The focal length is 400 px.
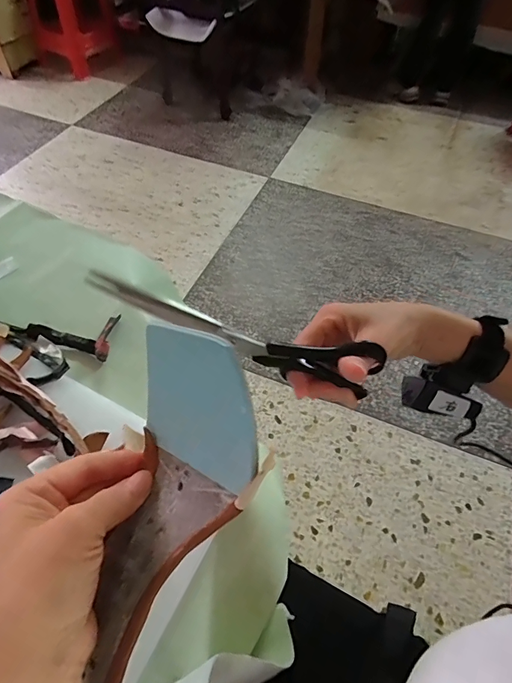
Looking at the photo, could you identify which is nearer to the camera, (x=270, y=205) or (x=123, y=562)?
(x=123, y=562)

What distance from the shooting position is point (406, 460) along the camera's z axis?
107.1cm

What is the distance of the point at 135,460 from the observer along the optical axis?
24.0cm

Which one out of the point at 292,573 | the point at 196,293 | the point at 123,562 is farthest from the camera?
the point at 196,293

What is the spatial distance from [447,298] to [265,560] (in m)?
1.258

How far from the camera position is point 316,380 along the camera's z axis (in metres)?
0.311

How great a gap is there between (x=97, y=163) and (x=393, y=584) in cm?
186.7

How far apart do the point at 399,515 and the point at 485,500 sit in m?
0.231

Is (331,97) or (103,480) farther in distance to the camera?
(331,97)

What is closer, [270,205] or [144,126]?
[270,205]

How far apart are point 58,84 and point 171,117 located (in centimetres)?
76.0

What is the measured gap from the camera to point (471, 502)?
3.320 ft

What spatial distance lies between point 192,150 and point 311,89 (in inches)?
28.85

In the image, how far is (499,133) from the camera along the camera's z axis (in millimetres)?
2061

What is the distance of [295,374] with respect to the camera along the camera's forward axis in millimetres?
308

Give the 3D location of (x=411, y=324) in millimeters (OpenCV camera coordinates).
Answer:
(120, -14, 311)

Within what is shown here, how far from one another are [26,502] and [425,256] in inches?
62.51

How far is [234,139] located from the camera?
6.301 ft

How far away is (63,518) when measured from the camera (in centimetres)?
18.2

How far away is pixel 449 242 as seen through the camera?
157.1 centimetres

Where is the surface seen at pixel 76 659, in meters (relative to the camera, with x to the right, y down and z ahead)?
(-0.078, 0.138, 0.175)

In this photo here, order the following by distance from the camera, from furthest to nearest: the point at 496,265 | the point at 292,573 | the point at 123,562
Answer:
the point at 496,265 > the point at 292,573 > the point at 123,562

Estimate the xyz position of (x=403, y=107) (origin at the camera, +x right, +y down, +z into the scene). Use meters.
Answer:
(0.796, -1.266, 2.163)
